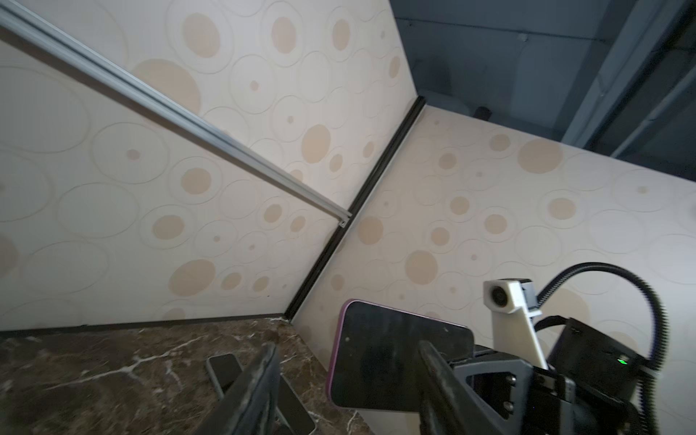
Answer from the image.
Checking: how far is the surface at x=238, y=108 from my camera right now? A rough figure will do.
0.50 m

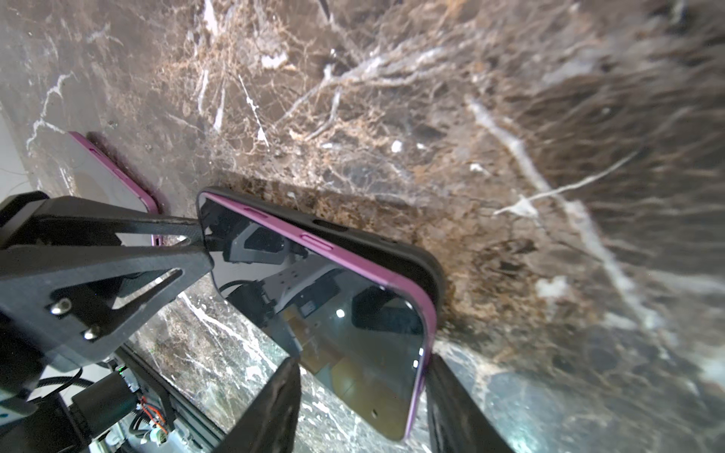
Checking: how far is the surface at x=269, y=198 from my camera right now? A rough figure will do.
0.14 m

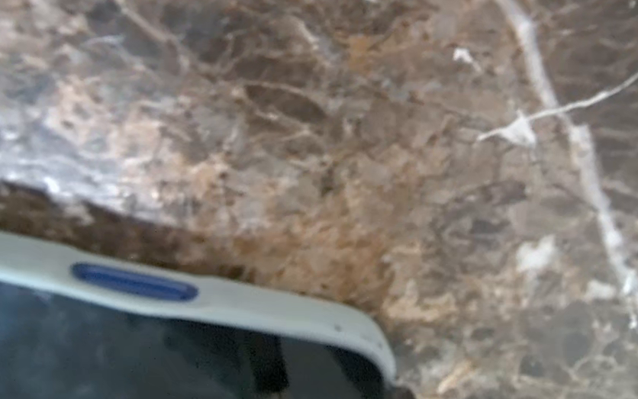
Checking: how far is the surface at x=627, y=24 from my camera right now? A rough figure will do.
0.09 m

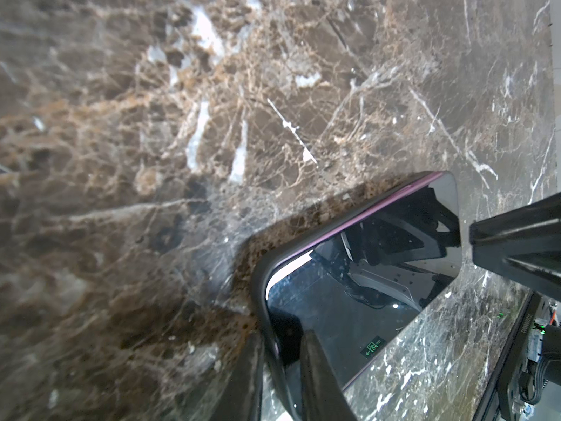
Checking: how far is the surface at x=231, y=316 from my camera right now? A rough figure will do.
0.09 m

